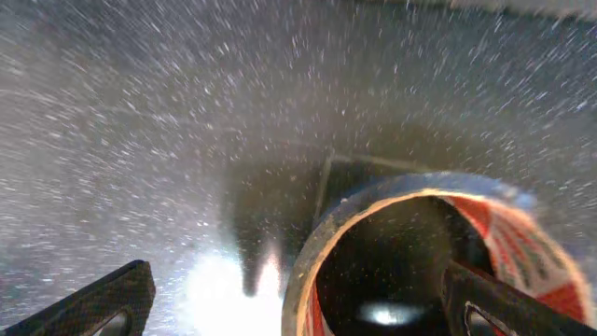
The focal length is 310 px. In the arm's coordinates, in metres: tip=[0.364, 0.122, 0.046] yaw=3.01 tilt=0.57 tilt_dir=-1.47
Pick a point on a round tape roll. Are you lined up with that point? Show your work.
Round tape roll: at (392, 190)
Going straight down, the gripper lands at: (297, 264)
Error right in the image: about 0.028 m
Error up in the image: about 0.025 m
Image right, in the arm's axes = (cos(yaw), sin(yaw)) = (cos(3.01), sin(3.01)) = (-0.991, 0.131)
Image up, in the arm's axes = (-sin(yaw), cos(yaw)) = (-0.131, -0.991)
Move = error right * image right + error up * image up = 0.028 * (-0.991, 0.131) + 0.025 * (-0.131, -0.991) = (-0.031, -0.021) m
New position = tip + move = (0.364, 0.122) + (-0.031, -0.021) = (0.333, 0.101) m
Distance to move = sqrt((-0.031)^2 + (-0.021)^2) = 0.037 m
Lined up (within 0.02 m)? 0.037 >= 0.02, so no
